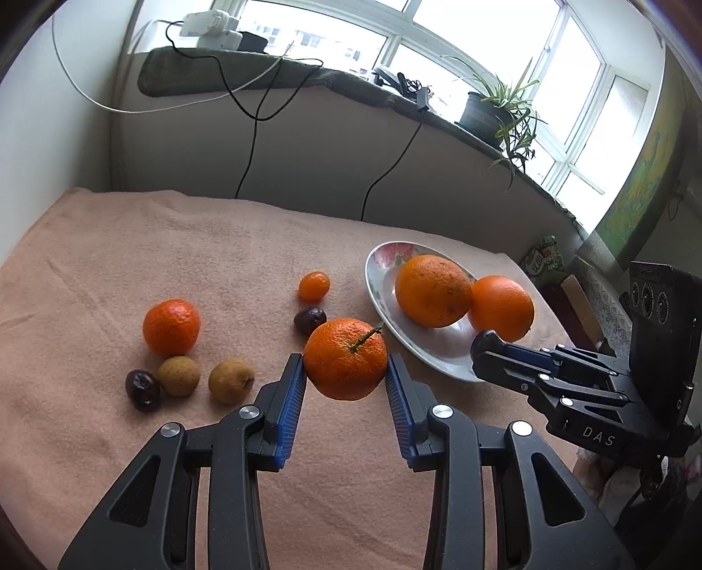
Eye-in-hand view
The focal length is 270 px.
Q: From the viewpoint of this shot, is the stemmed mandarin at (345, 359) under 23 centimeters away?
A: Yes.
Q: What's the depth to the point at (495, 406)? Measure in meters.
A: 0.207
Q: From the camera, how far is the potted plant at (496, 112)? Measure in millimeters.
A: 430
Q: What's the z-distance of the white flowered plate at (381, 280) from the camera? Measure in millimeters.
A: 252
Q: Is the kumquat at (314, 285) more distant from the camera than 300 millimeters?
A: No.
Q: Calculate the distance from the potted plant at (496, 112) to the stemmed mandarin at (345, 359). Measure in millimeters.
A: 631
